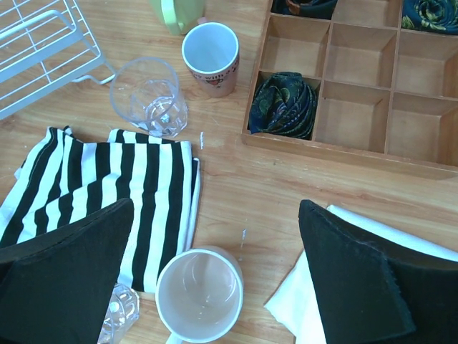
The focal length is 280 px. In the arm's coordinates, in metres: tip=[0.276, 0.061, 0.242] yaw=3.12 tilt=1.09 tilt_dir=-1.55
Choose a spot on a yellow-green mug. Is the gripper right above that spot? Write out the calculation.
Yellow-green mug: at (183, 13)
Going straight down, the gripper lands at: (236, 223)
Offset right in the image ≈ -0.068 m
Offset up in the image ≈ 0.281 m
Image right, in the arm's axes = (cos(yaw), sin(yaw)) = (cos(3.12), sin(3.12)) = (-1.000, 0.022)
Image up, in the arm's axes = (-sin(yaw), cos(yaw)) = (-0.022, -1.000)
Move = offset right × image right + offset up × image up = -0.068 × (-1.000, 0.022) + 0.281 × (-0.022, -1.000) = (0.062, -0.282) m
New position = tip + move = (0.276, 0.061) + (0.062, -0.282) = (0.338, -0.221) m
Distance to move = √(0.062² + (-0.282)²) = 0.289 m
Lined up (within 0.02 m)? 0.289 ≥ 0.02, so no
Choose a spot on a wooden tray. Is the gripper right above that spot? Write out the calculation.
Wooden tray: at (383, 79)
Going straight down, the gripper lands at: (236, 223)
Offset right in the image ≈ 0.199 m
Offset up in the image ≈ 0.185 m
Image right, in the arm's axes = (cos(yaw), sin(yaw)) = (cos(3.12), sin(3.12)) = (-1.000, 0.022)
Image up, in the arm's axes = (-sin(yaw), cos(yaw)) = (-0.022, -1.000)
Move = offset right × image right + offset up × image up = 0.199 × (-1.000, 0.022) + 0.185 × (-0.022, -1.000) = (-0.203, -0.181) m
New position = tip + move = (0.276, 0.061) + (-0.203, -0.181) = (0.073, -0.120) m
Distance to move = √((-0.203)² + (-0.181)²) = 0.272 m
Lined up (within 0.02 m)? 0.272 ≥ 0.02, so no
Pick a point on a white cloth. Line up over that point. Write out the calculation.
White cloth: at (293, 304)
Going straight down, the gripper lands at: (236, 223)
Offset right in the image ≈ 0.070 m
Offset up in the image ≈ -0.100 m
Image right, in the arm's axes = (cos(yaw), sin(yaw)) = (cos(3.12), sin(3.12)) = (-1.000, 0.022)
Image up, in the arm's axes = (-sin(yaw), cos(yaw)) = (-0.022, -1.000)
Move = offset right × image right + offset up × image up = 0.070 × (-1.000, 0.022) + (-0.100) × (-0.022, -1.000) = (-0.068, 0.102) m
New position = tip + move = (0.276, 0.061) + (-0.068, 0.102) = (0.208, 0.163) m
Distance to move = √((-0.068)² + 0.102²) = 0.123 m
Already lined up (within 0.02 m)? 0.123 ≥ 0.02, so no
